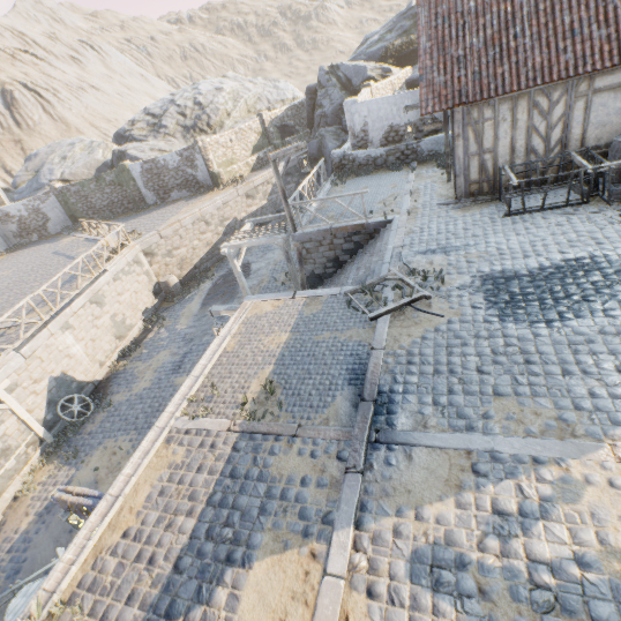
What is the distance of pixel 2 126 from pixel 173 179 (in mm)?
37844

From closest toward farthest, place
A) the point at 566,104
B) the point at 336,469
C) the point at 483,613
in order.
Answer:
the point at 483,613
the point at 336,469
the point at 566,104

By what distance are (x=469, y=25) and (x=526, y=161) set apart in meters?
4.38

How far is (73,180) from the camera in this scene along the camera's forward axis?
29218 millimetres

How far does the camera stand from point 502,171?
12201 mm

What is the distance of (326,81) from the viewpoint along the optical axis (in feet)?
90.6

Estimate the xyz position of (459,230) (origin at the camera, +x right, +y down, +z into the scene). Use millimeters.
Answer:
(4444, -2366, 11312)

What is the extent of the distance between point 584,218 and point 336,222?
7438mm

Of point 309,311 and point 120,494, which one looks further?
point 309,311

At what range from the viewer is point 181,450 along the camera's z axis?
6881 mm

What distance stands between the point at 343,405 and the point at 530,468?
301 cm

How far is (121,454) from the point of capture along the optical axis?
11.8 meters

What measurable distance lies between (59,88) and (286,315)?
214 feet

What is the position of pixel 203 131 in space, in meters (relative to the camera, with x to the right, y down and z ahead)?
(-8.96, -14.90, 31.32)

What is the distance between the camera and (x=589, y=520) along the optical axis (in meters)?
4.37

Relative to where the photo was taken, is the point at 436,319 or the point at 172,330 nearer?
the point at 436,319

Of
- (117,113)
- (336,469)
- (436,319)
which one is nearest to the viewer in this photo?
(336,469)

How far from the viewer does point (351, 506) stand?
513 cm

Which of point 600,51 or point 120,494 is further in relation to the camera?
point 600,51

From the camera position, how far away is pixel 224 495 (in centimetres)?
584

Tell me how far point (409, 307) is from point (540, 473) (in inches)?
178

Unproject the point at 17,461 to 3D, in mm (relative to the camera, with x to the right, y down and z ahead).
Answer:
(-9855, 5081, 11880)

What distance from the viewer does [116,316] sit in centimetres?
1746
